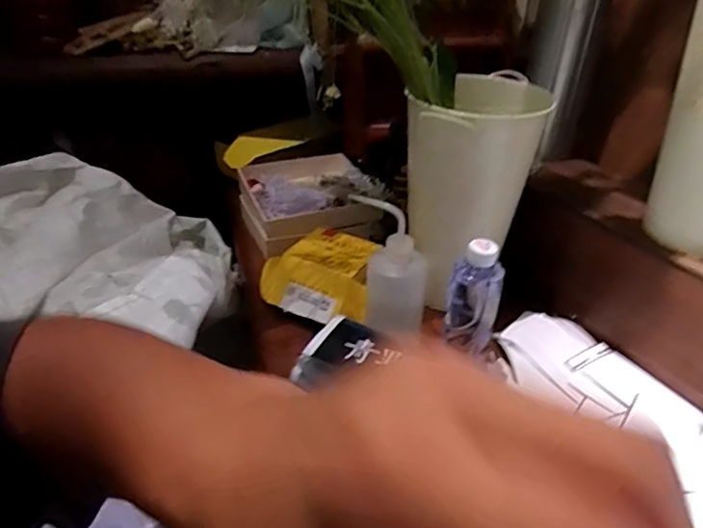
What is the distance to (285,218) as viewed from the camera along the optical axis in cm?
85.0

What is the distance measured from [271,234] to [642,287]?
1.687 ft

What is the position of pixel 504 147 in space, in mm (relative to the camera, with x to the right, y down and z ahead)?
(183, -139, 660)

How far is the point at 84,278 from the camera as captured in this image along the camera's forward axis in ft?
2.04

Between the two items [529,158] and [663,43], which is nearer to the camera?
[529,158]

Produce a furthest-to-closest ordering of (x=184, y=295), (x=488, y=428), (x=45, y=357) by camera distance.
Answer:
(x=184, y=295), (x=45, y=357), (x=488, y=428)

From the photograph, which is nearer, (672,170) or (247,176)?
(672,170)

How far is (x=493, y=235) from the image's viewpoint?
73.0 cm

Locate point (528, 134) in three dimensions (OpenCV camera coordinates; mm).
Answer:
(209, -153, 650)

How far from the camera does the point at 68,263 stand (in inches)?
25.92

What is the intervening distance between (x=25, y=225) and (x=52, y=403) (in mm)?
524

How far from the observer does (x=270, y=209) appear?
880 millimetres

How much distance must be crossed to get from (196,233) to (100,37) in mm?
355

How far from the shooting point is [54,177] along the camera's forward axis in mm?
747

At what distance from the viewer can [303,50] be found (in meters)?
0.95

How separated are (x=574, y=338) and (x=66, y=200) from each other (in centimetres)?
69.0

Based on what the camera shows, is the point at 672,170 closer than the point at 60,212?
Yes

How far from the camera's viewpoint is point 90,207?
2.383 feet

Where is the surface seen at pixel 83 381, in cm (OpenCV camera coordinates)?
(-13.2, 5.7, 27.0)

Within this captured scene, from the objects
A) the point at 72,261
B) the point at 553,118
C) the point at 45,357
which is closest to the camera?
the point at 45,357

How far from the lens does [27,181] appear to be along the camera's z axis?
2.397ft

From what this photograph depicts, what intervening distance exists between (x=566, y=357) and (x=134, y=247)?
571mm

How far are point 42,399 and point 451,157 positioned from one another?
542 mm
